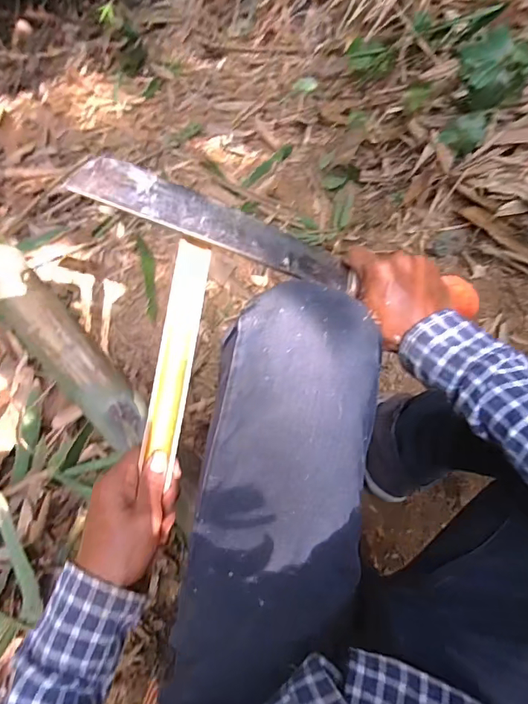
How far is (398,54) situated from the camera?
4.603 ft

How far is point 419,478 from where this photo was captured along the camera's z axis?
613mm

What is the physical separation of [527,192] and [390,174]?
0.426 meters

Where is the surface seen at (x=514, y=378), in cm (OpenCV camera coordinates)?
(19.0, 2.0, 33.8)

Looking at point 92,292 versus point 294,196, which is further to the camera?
point 294,196

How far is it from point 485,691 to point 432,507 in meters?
0.368

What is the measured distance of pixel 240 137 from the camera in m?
1.725

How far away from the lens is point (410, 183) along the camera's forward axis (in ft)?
3.790

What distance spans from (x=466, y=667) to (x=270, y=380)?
0.292 metres

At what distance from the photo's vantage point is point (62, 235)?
1.344 metres

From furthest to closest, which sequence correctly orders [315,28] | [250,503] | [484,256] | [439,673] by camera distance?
1. [315,28]
2. [484,256]
3. [439,673]
4. [250,503]

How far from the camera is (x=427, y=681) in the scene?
329mm

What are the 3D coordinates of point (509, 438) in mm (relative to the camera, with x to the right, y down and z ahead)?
(180, 64, 328)

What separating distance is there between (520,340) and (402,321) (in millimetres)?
604

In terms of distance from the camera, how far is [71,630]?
31.4 cm

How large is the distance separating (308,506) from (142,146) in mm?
1841

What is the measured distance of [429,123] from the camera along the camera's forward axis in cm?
113.6

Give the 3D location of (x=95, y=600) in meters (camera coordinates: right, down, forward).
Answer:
(-0.121, 0.179, 0.322)

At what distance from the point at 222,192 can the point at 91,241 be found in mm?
450

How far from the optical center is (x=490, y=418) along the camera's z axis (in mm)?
341

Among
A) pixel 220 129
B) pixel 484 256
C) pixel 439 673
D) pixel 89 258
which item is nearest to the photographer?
pixel 439 673

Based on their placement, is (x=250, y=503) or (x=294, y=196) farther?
(x=294, y=196)

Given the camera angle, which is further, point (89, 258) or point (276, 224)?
point (276, 224)
